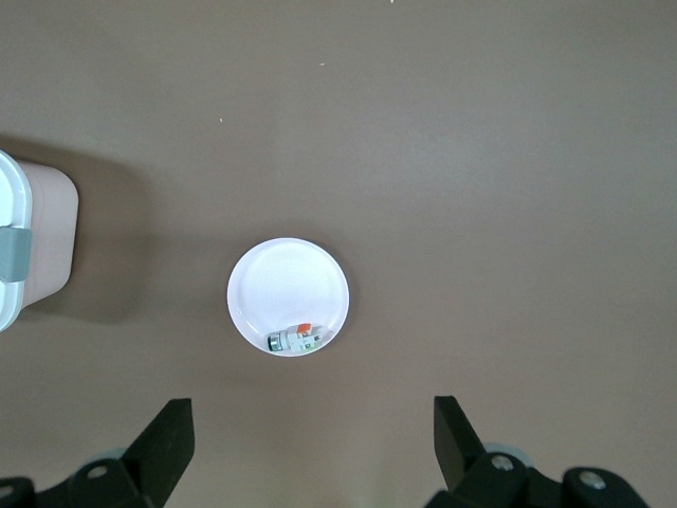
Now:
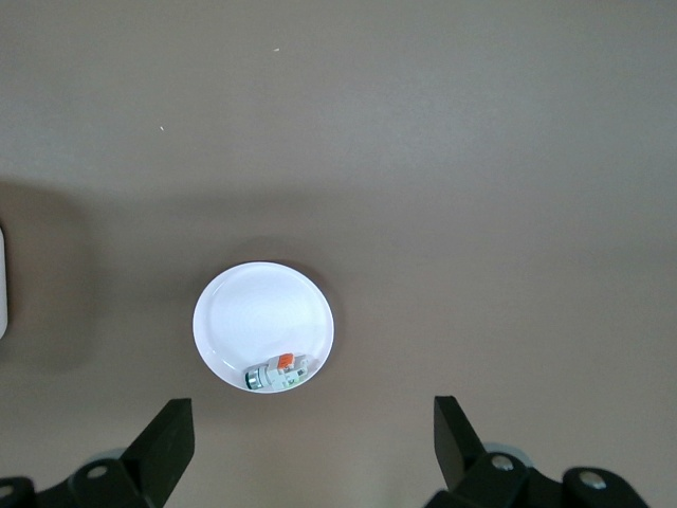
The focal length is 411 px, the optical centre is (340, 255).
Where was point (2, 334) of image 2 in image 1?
[63, 285]
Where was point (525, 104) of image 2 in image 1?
[525, 123]
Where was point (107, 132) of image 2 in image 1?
[175, 120]
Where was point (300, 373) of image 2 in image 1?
[316, 338]
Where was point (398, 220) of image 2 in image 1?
[411, 213]
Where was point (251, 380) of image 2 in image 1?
[272, 342]
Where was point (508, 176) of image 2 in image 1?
[507, 182]
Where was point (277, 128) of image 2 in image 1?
[316, 128]
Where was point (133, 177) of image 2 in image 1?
[192, 159]
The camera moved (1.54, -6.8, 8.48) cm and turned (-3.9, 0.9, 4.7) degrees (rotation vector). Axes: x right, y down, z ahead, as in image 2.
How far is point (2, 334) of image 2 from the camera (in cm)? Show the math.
Match in image 1: (63, 285)
Lens distortion: small
Without the rotation = (63, 285) rotated by (3.9, -0.9, -4.7) degrees = (57, 280)
Parallax in x = 57 - 2 = 55 px
Pixels from centre = 57 - 340 = -283 px
Depth = (focal length × move right - pixels from centre × move ahead) / parallax = (411 × 1.54 - (-283) × 8.48) / 55 = (632.94 - (-2399.84)) / 55 = 3032.78 / 55 = 55.1 cm
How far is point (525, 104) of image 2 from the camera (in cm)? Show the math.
Match in image 1: (525, 123)
Lens distortion: small
Without the rotation = (525, 123) rotated by (3.9, -0.9, -4.7) degrees = (509, 78)
Parallax in y = 78 - 104 = -26 px
Pixels from centre = 78 - 255 = -177 px
Depth = (focal length × move down - pixels from centre × move ahead) / parallax = (411 × (-6.8) - (-177) × 8.48) / (-26) = (-2794.8 - (-1500.96)) / (-26) = -1293.84 / (-26) = 49.8 cm
